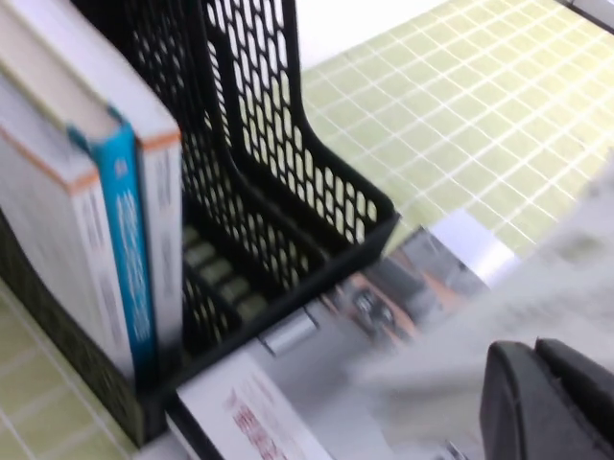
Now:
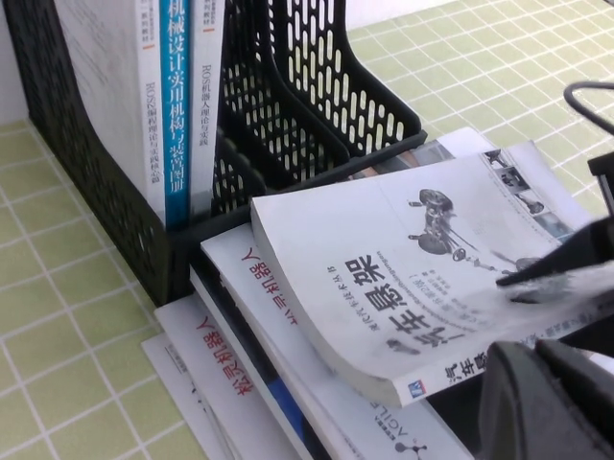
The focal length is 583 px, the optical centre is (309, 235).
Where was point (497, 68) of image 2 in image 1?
[455, 99]
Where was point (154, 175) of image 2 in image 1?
[117, 340]
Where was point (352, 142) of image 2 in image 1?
[321, 216]
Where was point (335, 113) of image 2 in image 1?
[299, 186]
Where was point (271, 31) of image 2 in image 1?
[222, 103]
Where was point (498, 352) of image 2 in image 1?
on the gripper
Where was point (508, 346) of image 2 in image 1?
on the gripper
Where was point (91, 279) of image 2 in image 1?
[58, 422]
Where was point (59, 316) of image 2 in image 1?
out of view
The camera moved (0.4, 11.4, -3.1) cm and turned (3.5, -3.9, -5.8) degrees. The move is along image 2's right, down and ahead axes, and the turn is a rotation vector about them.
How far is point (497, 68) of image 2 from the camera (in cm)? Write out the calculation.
Same point in image 1: (455, 99)
Lens distortion: small
Without the rotation = (455, 99) rotated by (-3.5, 3.9, 5.8) degrees = (507, 151)
Disparity in y = 151 - 68 = 83 px
Pixels from centre = 151 - 235 = -84 px
Depth = (focal length · move down - pixels from centre · move ahead) / disparity = (583 · 11.4 - (-84) · (-3.1)) / 83 = (6646.2 - 260.4) / 83 = 6385.8 / 83 = 76.9 cm
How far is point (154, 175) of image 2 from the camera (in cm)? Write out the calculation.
Same point in image 1: (117, 340)
Lens distortion: small
Without the rotation = (117, 340) rotated by (-3.5, 3.9, 5.8) degrees = (147, 357)
Disparity in y = 357 - 175 = 182 px
Pixels from centre = 357 - 235 = 122 px
Depth = (focal length · move down - pixels from centre · move ahead) / disparity = (583 · 11.4 - 122 · (-3.1)) / 182 = (6646.2 - (-378.2)) / 182 = 7024.4 / 182 = 38.6 cm
